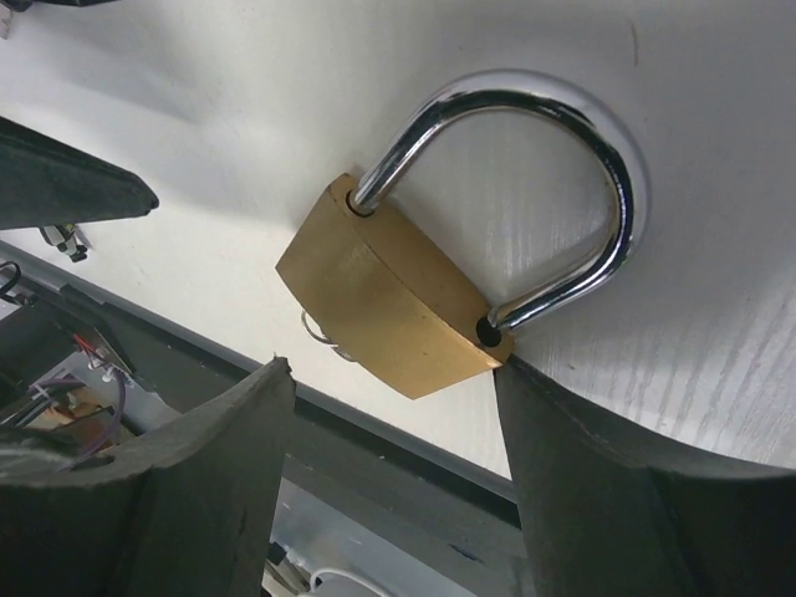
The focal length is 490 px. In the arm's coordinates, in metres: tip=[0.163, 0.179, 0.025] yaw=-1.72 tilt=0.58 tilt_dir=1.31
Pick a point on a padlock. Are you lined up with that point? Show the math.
Padlock: at (402, 311)
Where the gripper would land: (396, 360)
Error right in the image ~ 0.003 m
Error up in the image ~ 0.024 m
Image right, in the arm's axes = (cos(yaw), sin(yaw)) = (cos(-1.72), sin(-1.72)) = (-0.149, -0.989)
Image up, in the arm's axes = (-sin(yaw), cos(yaw)) = (0.989, -0.149)
Move = error right * image right + error up * image up = 0.003 * (-0.149, -0.989) + 0.024 * (0.989, -0.149) = (0.023, -0.007) m
Goal = tip + move = (0.163, 0.179) + (0.023, -0.007) = (0.186, 0.172) m
Length of the move = sqrt(0.023**2 + (-0.007)**2) = 0.024 m
Lined up (within 0.02 m)? 0.024 >= 0.02, so no
